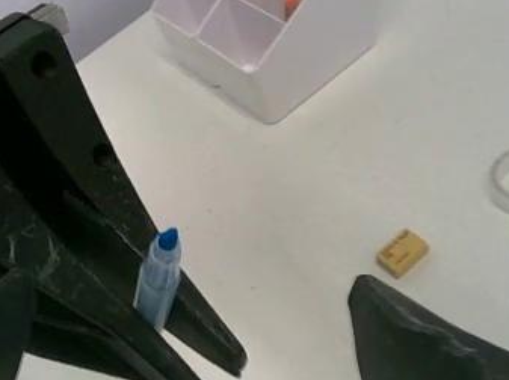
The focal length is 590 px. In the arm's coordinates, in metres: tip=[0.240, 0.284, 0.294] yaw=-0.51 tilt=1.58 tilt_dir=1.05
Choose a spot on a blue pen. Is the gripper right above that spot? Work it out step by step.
Blue pen: pixel (159, 278)
Going straight down, the gripper lands at: (189, 288)
Gap right in the picture ≈ -0.008 m
Gap up in the picture ≈ 0.005 m
Picture right, in the arm's axes = (cos(yaw), sin(yaw)) = (cos(-0.51), sin(-0.51)) = (0.873, -0.488)
Picture up, in the arm's axes = (-sin(yaw), cos(yaw)) = (0.488, 0.873)
Move = gap right × picture right + gap up × picture up = -0.008 × (0.873, -0.488) + 0.005 × (0.488, 0.873) = (-0.005, 0.008) m
Goal = tip + move = (0.240, 0.284) + (-0.005, 0.008) = (0.235, 0.292) m
Length of the move = √((-0.005)² + 0.008²) = 0.009 m
Lined up (within 0.02 m)? 0.009 < 0.02, so yes
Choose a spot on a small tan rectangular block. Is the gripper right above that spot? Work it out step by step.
Small tan rectangular block: pixel (401, 255)
Going straight down, the gripper lands at: (189, 288)
Gap right in the picture ≈ 0.059 m
Gap up in the picture ≈ 0.174 m
Picture right, in the arm's axes = (cos(yaw), sin(yaw)) = (cos(-0.51), sin(-0.51)) = (0.873, -0.488)
Picture up, in the arm's axes = (-sin(yaw), cos(yaw)) = (0.488, 0.873)
Move = gap right × picture right + gap up × picture up = 0.059 × (0.873, -0.488) + 0.174 × (0.488, 0.873) = (0.136, 0.123) m
Goal = tip + move = (0.240, 0.284) + (0.136, 0.123) = (0.376, 0.407) m
Length of the move = √(0.136² + 0.123²) = 0.183 m
Lined up (within 0.02 m)? 0.183 ≥ 0.02, so no
